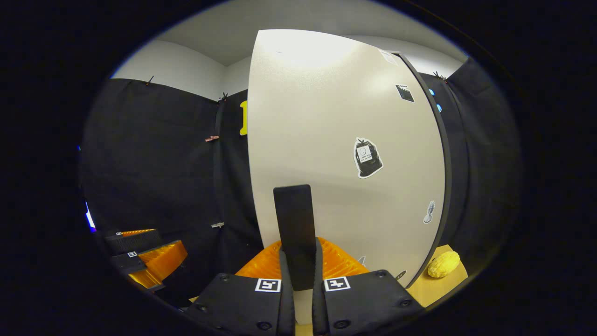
- Who is nearer to the camera, the door handle at (295, 234) or the point at (193, 123)? Answer in JSON.
- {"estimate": "door handle at (295, 234)"}
- What is the true 3D distance from the door handle at (295, 234) to the point at (211, 74)? [mm] Answer in JSON.
- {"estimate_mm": 1504}
- How much deeper does the point at (220, 191) sit in the image than the point at (269, 261)? [mm] Answer in JSON.
- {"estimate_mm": 782}
- Report the depth value at the point at (211, 74). [mm] Answer in JSON.
- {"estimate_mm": 869}
- Measure the point at (269, 261) to the point at (220, 191), straight line. [mm] Answer in JSON.
- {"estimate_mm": 929}
- Report the depth value at the point at (244, 199). [mm] Answer in JSON.
- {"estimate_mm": 878}
